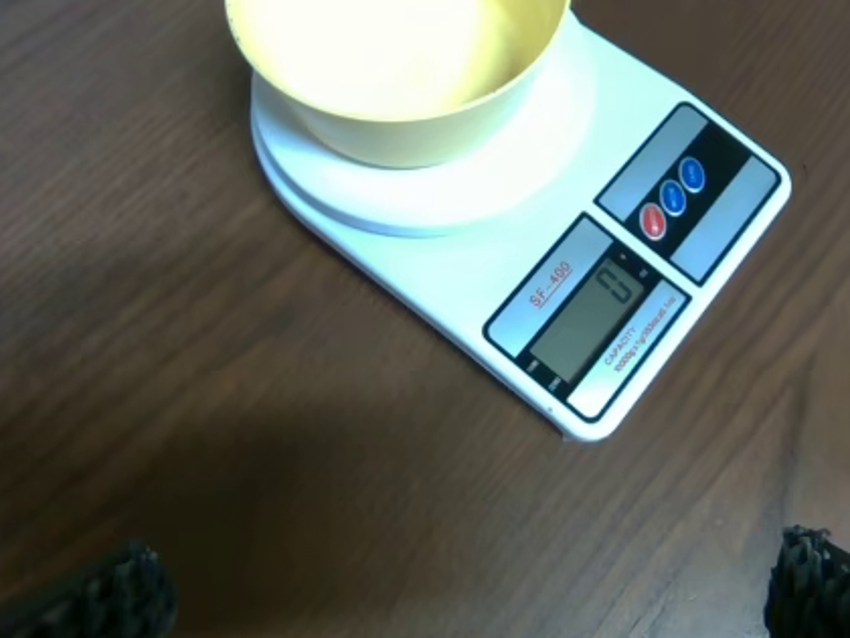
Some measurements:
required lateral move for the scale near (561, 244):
right
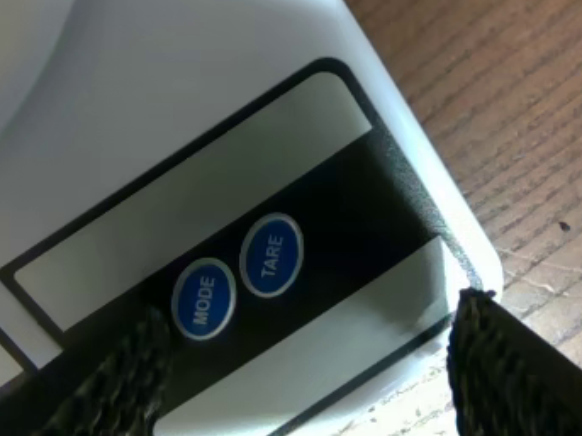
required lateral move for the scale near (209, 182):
left
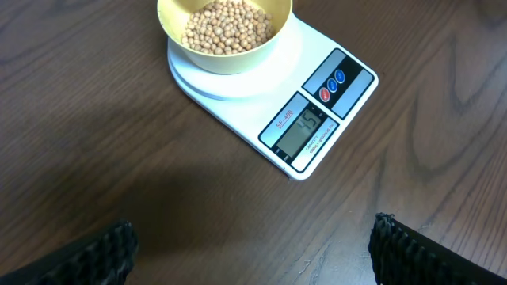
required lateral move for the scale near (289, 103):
right
